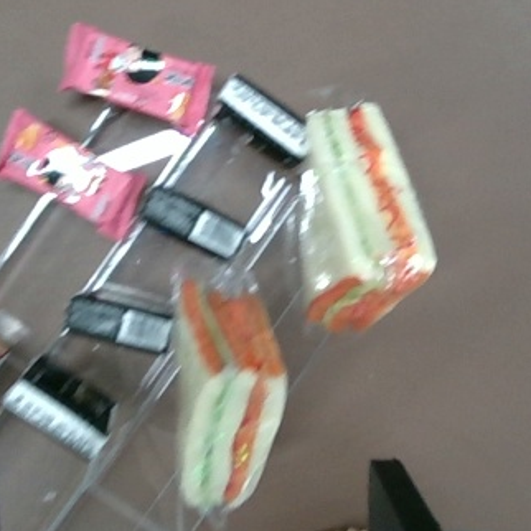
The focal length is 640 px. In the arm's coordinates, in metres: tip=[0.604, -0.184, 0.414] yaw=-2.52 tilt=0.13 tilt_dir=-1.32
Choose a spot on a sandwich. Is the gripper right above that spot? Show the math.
Sandwich: at (370, 254)
Going straight down, the gripper lands at: (197, 339)
Offset right in the image ≈ 0.091 m
Offset up in the image ≈ 0.047 m
Image right, in the arm's axes = (cos(yaw), sin(yaw)) = (cos(-2.52), sin(-2.52)) = (-0.813, -0.582)
Image up, in the arm's axes = (-sin(yaw), cos(yaw)) = (0.582, -0.813)
Move = offset right × image right + offset up × image up = 0.091 × (-0.813, -0.582) + 0.047 × (0.582, -0.813) = (-0.047, -0.091) m
Target = tip + move = (0.604, -0.184) + (-0.047, -0.091) = (0.557, -0.275) m
Distance to move = √((-0.047)² + (-0.091)²) = 0.102 m
Lined up (within 0.02 m)? 0.102 ≥ 0.02, so no
